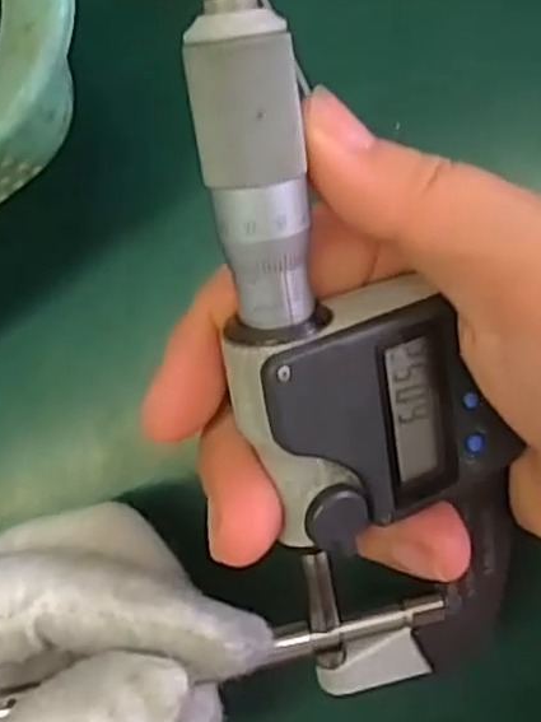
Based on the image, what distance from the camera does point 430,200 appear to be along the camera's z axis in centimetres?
13.6

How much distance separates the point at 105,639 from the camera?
17.3 cm

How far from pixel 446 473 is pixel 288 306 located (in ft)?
0.159

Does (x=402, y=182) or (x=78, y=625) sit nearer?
(x=402, y=182)

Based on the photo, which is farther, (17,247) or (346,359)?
(17,247)

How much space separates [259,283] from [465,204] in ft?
0.126

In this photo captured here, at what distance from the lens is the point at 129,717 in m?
0.166

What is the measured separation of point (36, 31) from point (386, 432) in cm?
10.8

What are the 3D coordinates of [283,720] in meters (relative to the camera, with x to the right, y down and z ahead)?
(0.004, 0.098, 0.244)

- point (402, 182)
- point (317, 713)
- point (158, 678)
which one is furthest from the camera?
point (317, 713)

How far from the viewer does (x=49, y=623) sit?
17.4 cm

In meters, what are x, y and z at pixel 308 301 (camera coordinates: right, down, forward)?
(0.007, -0.011, 0.149)

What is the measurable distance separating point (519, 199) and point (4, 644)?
13.2cm

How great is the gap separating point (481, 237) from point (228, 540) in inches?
2.78

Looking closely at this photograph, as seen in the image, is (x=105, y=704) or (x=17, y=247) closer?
(x=105, y=704)

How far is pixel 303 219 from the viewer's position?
14.2 centimetres

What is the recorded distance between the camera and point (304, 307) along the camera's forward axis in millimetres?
149

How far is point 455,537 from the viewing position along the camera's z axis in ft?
0.537

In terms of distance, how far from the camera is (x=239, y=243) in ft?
0.467

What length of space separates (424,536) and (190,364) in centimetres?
5.6

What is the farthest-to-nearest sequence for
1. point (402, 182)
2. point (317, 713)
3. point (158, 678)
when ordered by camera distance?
point (317, 713)
point (158, 678)
point (402, 182)

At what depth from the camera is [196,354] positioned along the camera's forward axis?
0.155 metres

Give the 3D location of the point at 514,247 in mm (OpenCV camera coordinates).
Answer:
(41, -19, 134)
